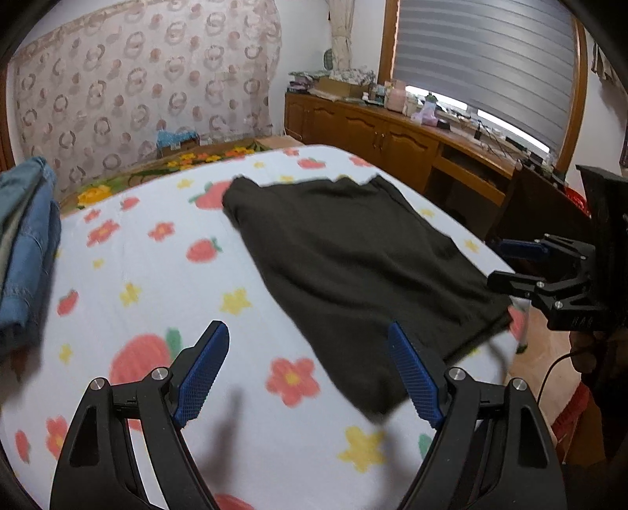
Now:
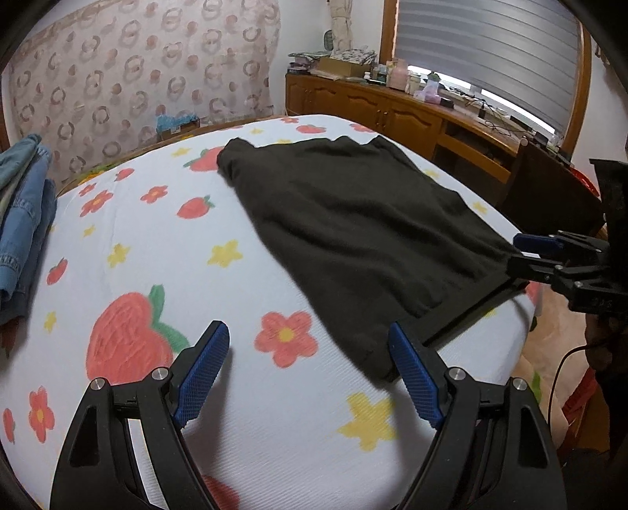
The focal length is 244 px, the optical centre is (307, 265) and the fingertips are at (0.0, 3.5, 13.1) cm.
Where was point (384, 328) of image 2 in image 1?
[380, 369]
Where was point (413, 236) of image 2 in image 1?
[407, 285]
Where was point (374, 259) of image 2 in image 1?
[370, 311]
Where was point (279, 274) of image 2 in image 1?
[285, 324]
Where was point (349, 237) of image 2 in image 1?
[350, 290]
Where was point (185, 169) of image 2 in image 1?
[191, 205]
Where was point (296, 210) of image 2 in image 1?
[301, 261]
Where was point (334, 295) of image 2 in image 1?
[335, 344]
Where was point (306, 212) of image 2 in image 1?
[310, 263]
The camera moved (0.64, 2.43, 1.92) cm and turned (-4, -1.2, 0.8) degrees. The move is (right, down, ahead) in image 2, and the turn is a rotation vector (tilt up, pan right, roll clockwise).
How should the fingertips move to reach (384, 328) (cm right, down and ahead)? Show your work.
Match in image 1: (380, 369)
Lens distortion: too large to triangulate
Depth ≈ 12.7 cm
Right of the camera ≈ 4.3 cm
Down from the camera ≈ 3.5 cm
From the fingertips = (right, down, depth) − fingertips = (4.3, 3.5, 12.7) − (0.0, 3.5, 13.1) = (4.3, 0.0, -0.4) cm
Between the fingers? maybe
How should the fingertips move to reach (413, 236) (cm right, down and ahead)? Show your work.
Match in image 1: (407, 285)
Lens distortion: too large to triangulate
Depth ≈ 17.5 cm
Right of the camera ≈ 8.2 cm
Down from the camera ≈ -2.2 cm
From the fingertips = (right, down, depth) − fingertips = (8.2, -2.2, 17.5) − (0.0, 3.5, 13.1) = (8.2, -5.7, 4.4) cm
Between the fingers? no
